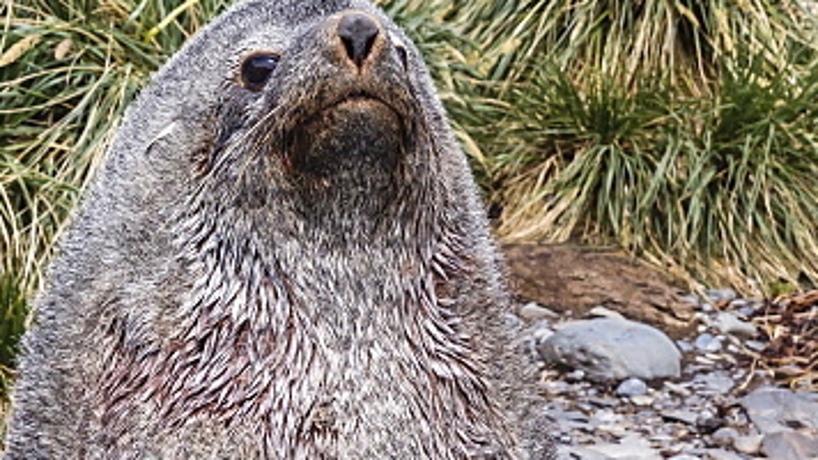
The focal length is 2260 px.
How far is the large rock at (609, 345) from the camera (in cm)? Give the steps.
Edge pixels: (536, 349), (678, 349)
Physical size ≈ 36.3 cm
Apparent size = 678 - 536 = 142 px
Depth = focal length × physical size / apparent size = 2260 × 36.3 / 142 = 577.7 cm
